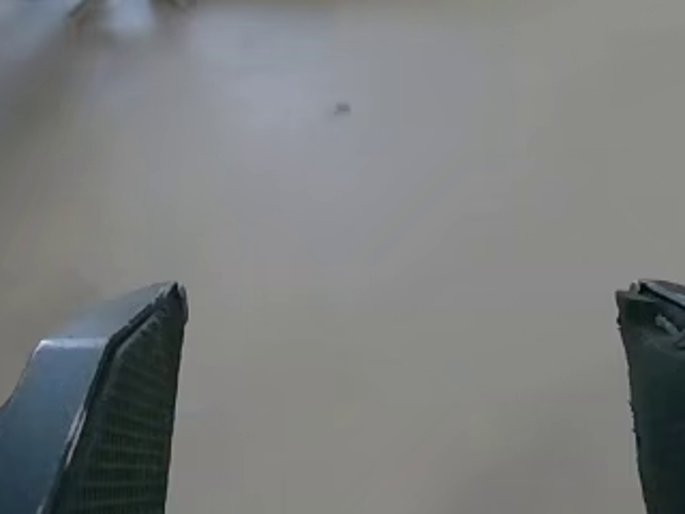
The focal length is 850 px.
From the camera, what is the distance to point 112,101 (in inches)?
15.03

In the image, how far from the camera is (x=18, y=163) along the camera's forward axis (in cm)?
37.6

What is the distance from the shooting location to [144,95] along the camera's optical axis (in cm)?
37.5

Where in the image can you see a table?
(465,253)

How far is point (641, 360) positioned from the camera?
0.095 m

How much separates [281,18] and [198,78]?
46mm

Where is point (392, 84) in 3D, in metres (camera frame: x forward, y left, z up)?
(0.306, -0.018, 0.062)

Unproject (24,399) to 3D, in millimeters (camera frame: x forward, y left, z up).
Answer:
(70, 27, -12)

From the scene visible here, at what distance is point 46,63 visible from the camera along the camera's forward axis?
442mm

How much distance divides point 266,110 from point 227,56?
5.7 centimetres

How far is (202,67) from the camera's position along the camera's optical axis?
0.372 metres

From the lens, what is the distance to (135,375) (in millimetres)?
82

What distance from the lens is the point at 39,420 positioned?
0.223ft

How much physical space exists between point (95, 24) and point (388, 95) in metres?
0.223
